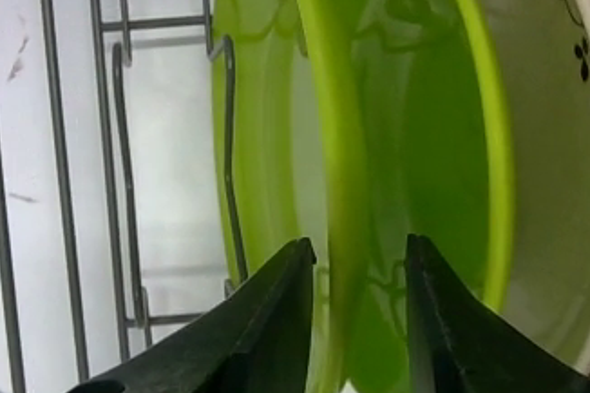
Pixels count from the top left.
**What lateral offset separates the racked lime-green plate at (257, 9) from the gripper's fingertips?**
30 mm to the left

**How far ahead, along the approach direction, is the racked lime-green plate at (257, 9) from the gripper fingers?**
84 mm

